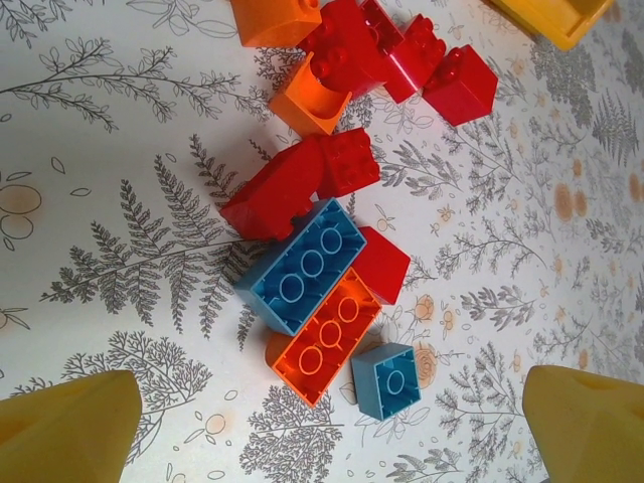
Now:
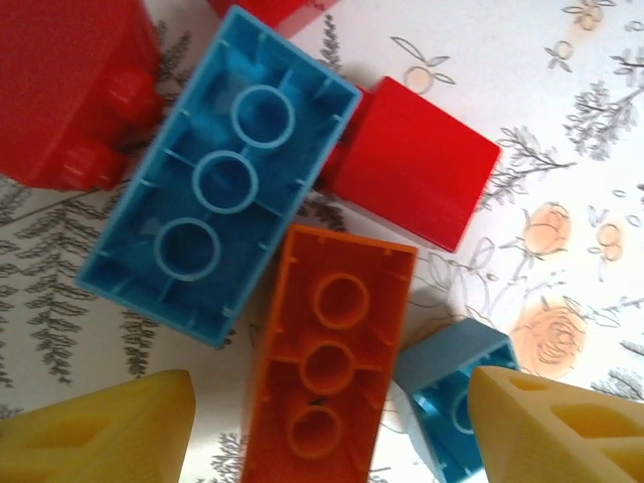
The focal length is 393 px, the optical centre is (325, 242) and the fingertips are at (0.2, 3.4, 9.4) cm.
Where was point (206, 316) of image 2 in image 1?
[292, 321]
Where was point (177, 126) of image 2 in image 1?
[302, 236]
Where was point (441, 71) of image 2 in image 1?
[391, 223]
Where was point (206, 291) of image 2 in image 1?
[294, 309]
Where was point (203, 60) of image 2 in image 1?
[317, 215]
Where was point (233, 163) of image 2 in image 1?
[317, 256]
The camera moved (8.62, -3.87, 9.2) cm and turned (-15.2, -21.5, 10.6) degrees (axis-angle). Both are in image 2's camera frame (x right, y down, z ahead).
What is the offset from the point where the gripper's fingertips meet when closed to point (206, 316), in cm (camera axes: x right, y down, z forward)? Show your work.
Match in image 1: (292, 321)
Lens distortion: small
Without the rotation = (292, 321) rotated by (15.2, 21.5, -10.6) degrees = (448, 207)
Parallax in x = 448 - 206 = 242 px
Pixels from centre = 448 - 325 = 123 px
Depth = (focal length * move right - pixels from centre * move ahead) / parallax = (393 * 8.62 - 123 * 9.2) / 242 = (3387.66 - 1131.6) / 242 = 2256.06 / 242 = 9.3 cm
Right of the camera = (x - centre x) * depth / focal length = (206 - 325) * 9.3 / 393 = -2.8 cm
Down from the camera = (y - centre y) * depth / focal length = (316 - 242) * 9.3 / 393 = 1.8 cm
Offset = (right, down, depth) - fingertips = (-2.8, 1.8, 9.3) - (0.2, 3.4, 9.4) = (-3.0, -1.6, -0.1) cm
Between the fingers? maybe
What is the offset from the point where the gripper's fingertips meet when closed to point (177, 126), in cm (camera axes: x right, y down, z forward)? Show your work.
Match in image 1: (302, 236)
Lens distortion: small
Without the rotation = (302, 236) rotated by (15.2, 21.5, -10.6) degrees = (445, 115)
Parallax in x = 445 - 177 = 268 px
Pixels from centre = 445 - 325 = 120 px
Depth = (focal length * move right - pixels from centre * move ahead) / parallax = (393 * 8.62 - 120 * 9.2) / 268 = (3387.66 - 1104) / 268 = 2283.66 / 268 = 8.5 cm
Right of the camera = (x - centre x) * depth / focal length = (177 - 325) * 8.5 / 393 = -3.2 cm
Down from the camera = (y - centre y) * depth / focal length = (126 - 242) * 8.5 / 393 = -2.5 cm
Offset = (right, down, depth) - fingertips = (-3.2, -2.5, 8.5) - (0.2, 3.4, 9.4) = (-3.4, -5.9, -0.9) cm
Between the fingers? no
